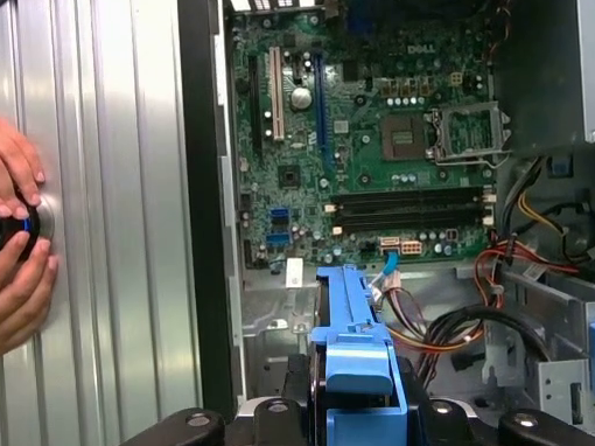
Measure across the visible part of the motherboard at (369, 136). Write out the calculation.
Real size ≈ 21.4 cm
Opposite edges: (367, 36), (372, 261)
Size in pixels = √((372 - 367)² + (261 - 36)²) = 225 px
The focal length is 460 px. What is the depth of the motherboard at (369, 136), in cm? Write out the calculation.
Depth = focal length · real size / size in pixels = 460 · 21.4 / 225 = 43.8 cm
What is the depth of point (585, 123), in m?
0.302
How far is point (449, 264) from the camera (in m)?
0.452
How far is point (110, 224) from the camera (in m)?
0.459
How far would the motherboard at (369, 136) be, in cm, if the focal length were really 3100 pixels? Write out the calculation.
Depth = focal length · real size / size in pixels = 3100 · 21.4 / 225 = 294.8 cm
